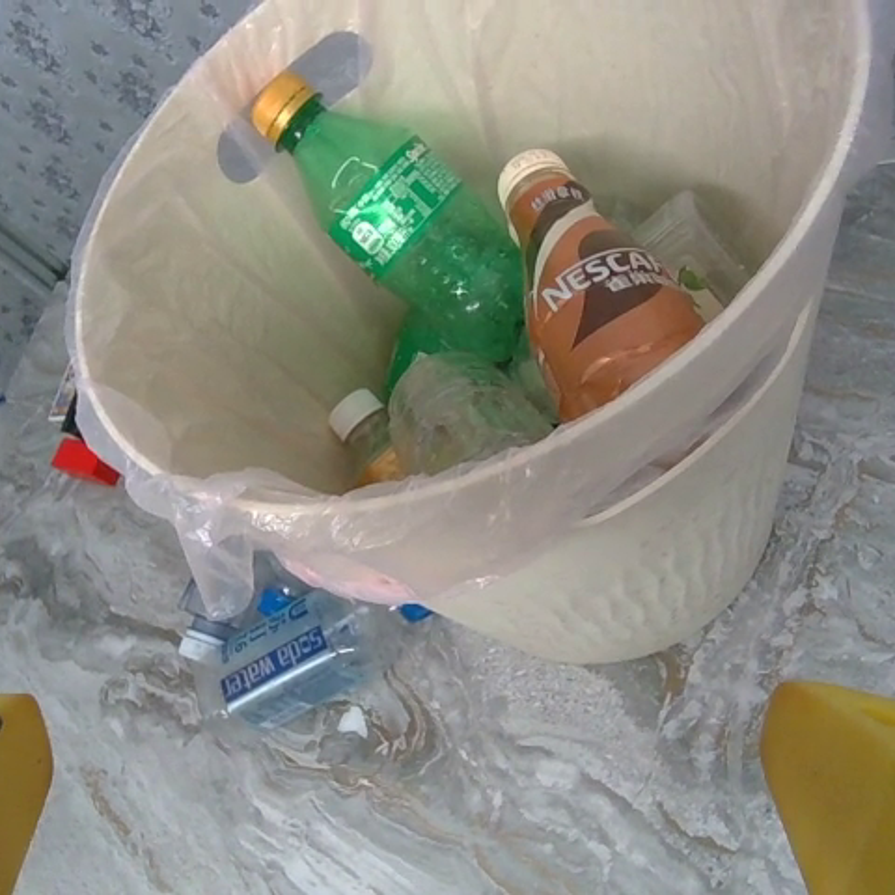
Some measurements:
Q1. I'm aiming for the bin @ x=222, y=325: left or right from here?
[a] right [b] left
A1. [b]

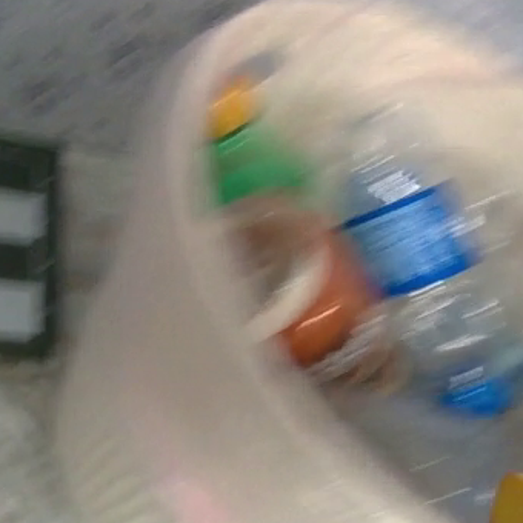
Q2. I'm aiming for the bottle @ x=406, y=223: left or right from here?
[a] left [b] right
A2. [b]

